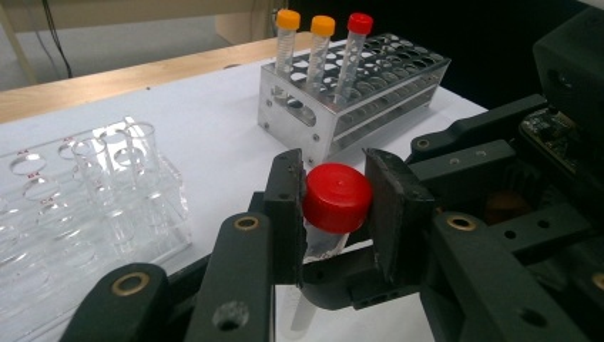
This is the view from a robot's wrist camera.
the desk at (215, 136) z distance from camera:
33.8 cm.
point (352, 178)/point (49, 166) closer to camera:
Point (352, 178).
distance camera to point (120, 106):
35.0 cm.
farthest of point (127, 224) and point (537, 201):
Point (127, 224).
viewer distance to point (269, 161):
32.1 cm.
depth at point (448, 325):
6.6 cm.
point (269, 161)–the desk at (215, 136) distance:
7.0 cm.
